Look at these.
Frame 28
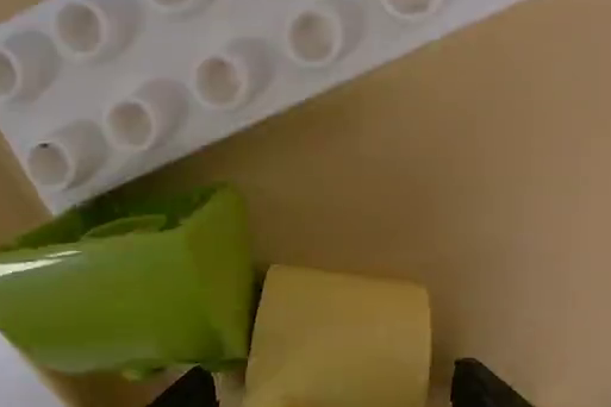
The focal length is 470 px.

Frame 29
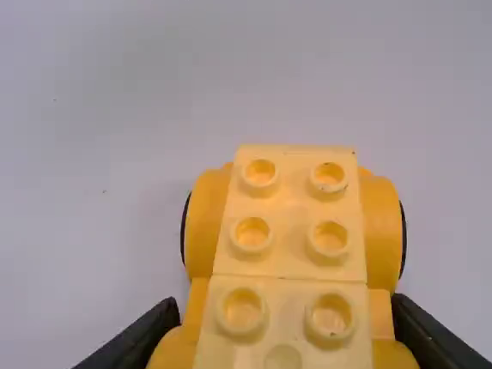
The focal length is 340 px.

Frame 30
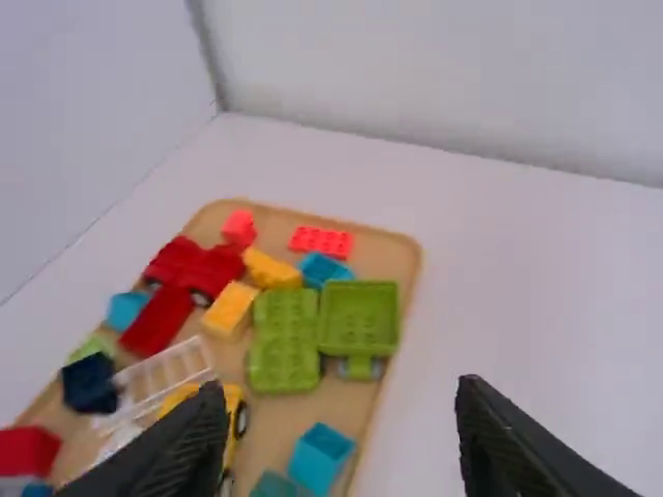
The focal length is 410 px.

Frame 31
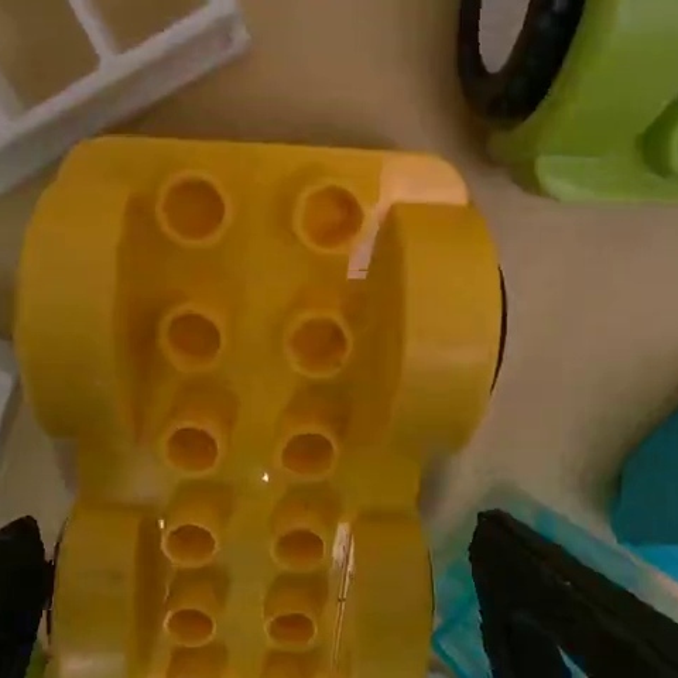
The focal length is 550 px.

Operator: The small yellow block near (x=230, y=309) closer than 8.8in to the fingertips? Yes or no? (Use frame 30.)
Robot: no
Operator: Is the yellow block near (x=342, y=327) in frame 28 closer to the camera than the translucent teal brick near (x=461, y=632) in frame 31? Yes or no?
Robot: yes
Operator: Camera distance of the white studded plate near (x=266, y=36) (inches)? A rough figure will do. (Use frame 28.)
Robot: 3
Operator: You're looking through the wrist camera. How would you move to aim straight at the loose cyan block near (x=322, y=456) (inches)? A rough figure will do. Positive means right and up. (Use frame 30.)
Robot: (0, -7)
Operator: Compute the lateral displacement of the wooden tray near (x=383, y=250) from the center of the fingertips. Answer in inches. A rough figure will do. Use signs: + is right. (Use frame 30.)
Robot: 2
